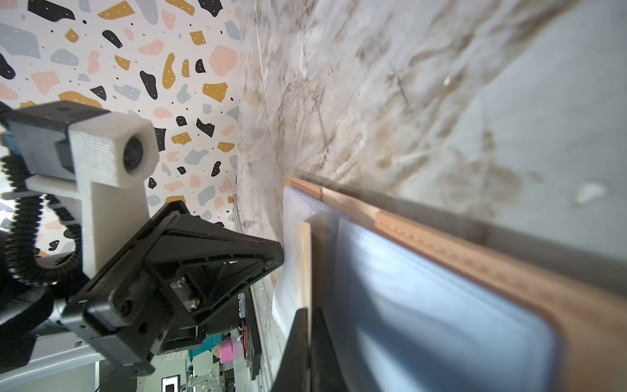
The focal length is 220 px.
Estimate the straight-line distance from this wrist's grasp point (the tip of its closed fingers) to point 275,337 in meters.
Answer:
0.164

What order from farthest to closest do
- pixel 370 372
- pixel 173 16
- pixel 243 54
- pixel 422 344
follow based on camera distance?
pixel 173 16 → pixel 243 54 → pixel 370 372 → pixel 422 344

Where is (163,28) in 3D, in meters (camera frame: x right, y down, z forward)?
(-0.290, -0.309, 0.436)

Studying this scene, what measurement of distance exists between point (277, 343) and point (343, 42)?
0.243 metres

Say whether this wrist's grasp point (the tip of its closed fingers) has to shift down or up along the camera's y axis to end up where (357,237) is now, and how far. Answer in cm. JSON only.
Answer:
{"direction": "up", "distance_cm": 3.5}

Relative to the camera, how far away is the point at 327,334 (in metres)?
0.077

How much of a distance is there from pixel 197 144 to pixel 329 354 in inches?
22.76

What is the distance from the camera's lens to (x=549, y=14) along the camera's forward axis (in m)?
0.040

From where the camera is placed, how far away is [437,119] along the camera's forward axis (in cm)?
6.0

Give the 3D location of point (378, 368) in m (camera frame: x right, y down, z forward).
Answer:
(0.025, 0.058, 0.078)

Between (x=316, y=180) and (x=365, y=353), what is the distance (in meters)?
0.082

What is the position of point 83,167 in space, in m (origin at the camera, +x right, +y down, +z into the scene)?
(-0.105, -0.012, 0.102)

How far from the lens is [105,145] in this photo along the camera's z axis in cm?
10.0

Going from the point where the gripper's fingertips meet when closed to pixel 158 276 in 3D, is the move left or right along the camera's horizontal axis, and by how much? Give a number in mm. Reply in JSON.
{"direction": "left", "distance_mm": 87}

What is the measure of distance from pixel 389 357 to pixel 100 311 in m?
0.130

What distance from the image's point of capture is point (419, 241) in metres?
0.064

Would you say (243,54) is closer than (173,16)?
Yes

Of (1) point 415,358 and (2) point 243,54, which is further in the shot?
(2) point 243,54

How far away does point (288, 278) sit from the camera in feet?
0.497

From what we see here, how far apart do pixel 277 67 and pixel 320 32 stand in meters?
0.088

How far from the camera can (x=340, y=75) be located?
10.5 centimetres

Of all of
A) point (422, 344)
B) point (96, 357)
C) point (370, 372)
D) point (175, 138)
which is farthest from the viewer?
point (175, 138)

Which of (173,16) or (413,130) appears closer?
(413,130)

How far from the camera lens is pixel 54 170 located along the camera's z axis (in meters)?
0.102

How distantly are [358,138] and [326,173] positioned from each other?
1.24 inches

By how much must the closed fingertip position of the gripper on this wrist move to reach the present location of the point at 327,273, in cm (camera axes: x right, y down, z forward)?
(0.8, -1.4, 1.6)

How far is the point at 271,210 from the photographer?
228 millimetres
